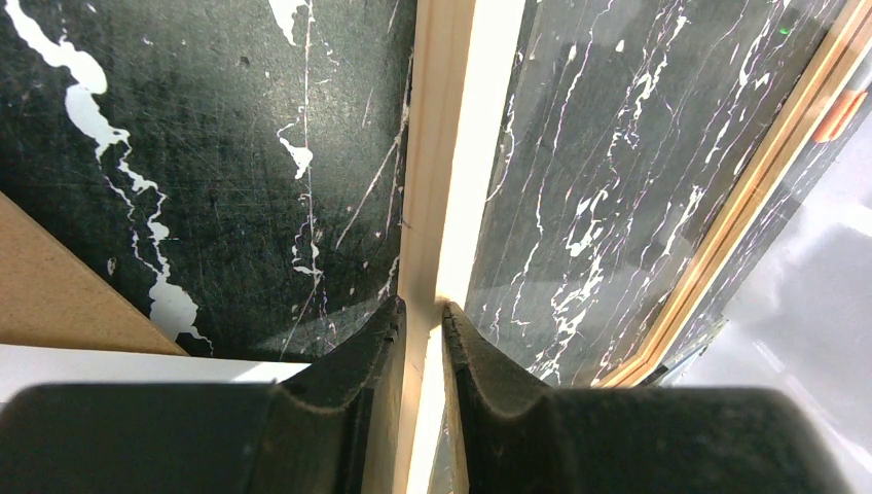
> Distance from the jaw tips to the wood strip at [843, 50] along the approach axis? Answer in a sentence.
Counting only the direction the gripper points, the wood strip at [843, 50] is ahead of the jaw tips by 8.2 in.
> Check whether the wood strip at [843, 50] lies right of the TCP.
Yes
